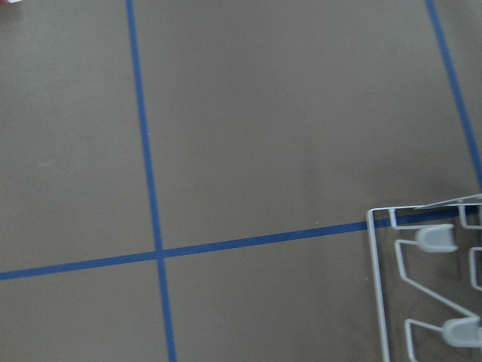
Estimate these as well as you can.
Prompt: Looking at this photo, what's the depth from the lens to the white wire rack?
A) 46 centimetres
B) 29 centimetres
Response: B) 29 centimetres

